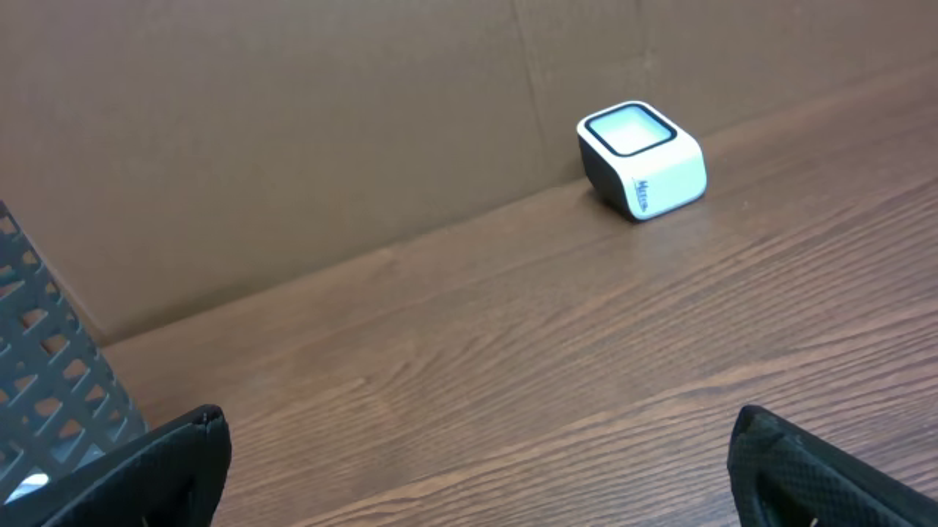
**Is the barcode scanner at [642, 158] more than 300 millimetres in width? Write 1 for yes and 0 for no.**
0

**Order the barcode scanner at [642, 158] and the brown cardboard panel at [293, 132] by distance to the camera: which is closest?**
The barcode scanner

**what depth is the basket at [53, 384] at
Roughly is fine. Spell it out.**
Two hundred seventy-eight millimetres

